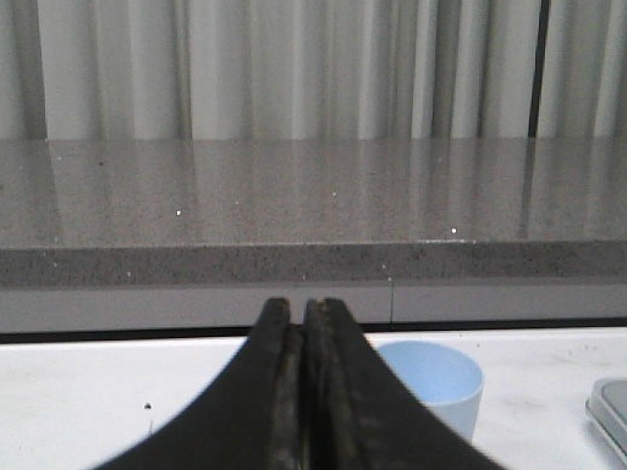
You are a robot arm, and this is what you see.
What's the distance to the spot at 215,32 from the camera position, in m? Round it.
~1.08 meters
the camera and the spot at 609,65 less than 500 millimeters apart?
No
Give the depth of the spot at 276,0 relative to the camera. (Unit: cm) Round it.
~109 centimeters
